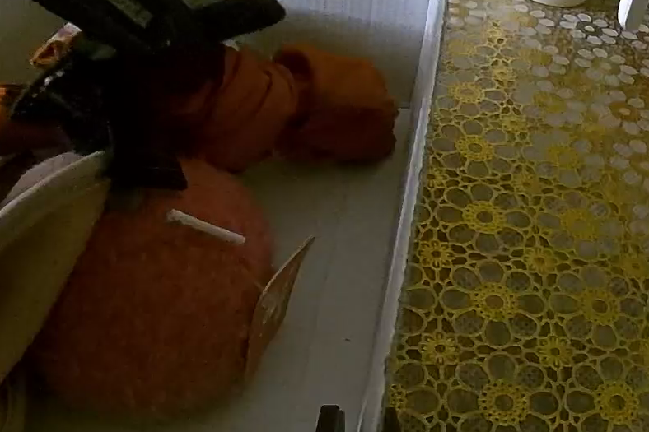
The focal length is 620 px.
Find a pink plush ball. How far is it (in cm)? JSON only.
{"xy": [148, 325], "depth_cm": 18.7}
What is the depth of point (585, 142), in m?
0.314
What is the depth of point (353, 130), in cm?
25.8
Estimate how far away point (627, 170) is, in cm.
30.3
